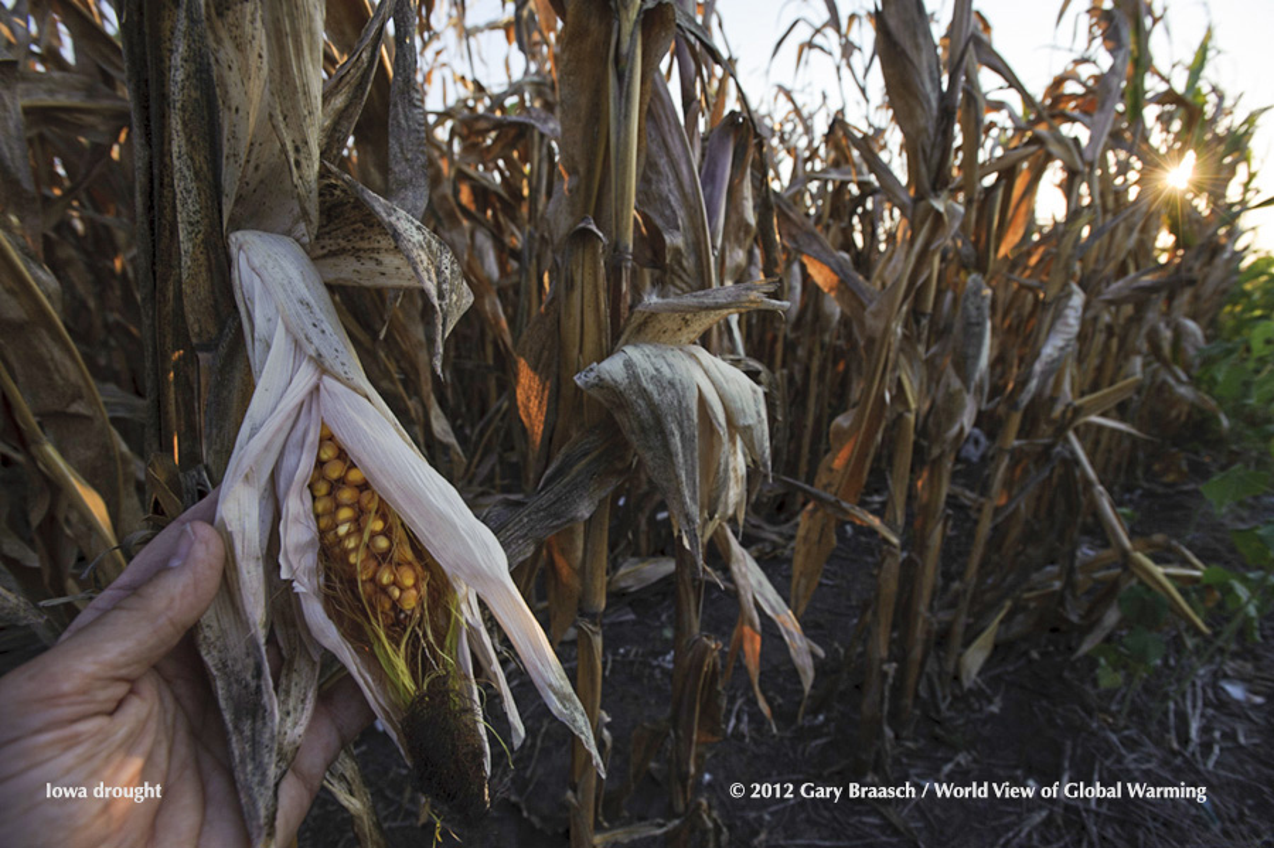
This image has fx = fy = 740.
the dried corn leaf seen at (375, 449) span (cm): 22.9
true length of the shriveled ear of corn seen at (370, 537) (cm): 23.1
